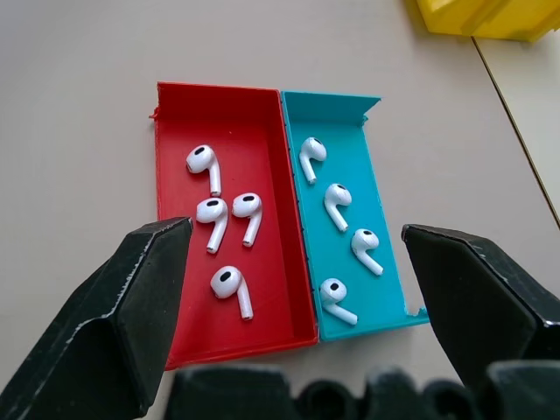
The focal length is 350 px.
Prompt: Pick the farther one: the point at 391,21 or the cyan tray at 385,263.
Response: The point at 391,21.

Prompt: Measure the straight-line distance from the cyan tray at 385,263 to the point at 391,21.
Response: 22.5 cm.

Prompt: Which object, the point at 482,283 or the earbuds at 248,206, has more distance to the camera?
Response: The earbuds at 248,206.

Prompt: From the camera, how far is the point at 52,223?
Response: 17.8 cm.

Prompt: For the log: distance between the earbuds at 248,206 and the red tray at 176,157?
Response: 5.3 cm.

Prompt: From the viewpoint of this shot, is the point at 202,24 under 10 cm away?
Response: No.

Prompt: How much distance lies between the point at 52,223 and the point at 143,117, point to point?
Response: 8.0 cm.

